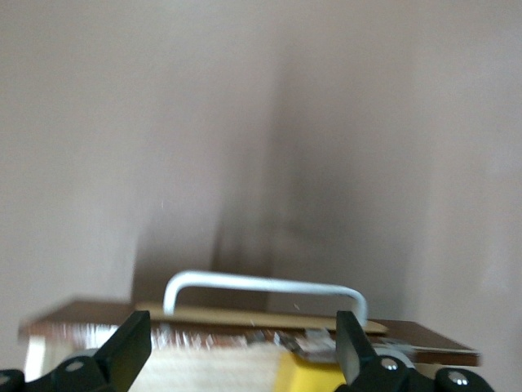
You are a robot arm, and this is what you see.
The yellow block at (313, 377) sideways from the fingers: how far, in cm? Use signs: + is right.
4.9
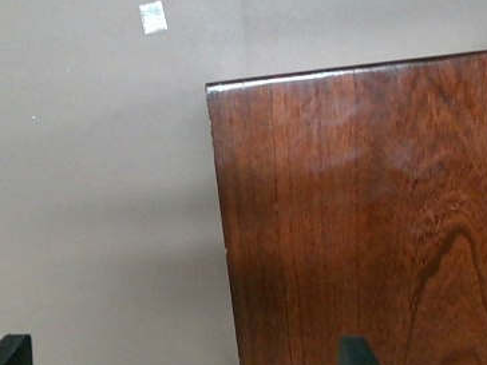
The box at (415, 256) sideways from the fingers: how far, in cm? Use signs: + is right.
14.2
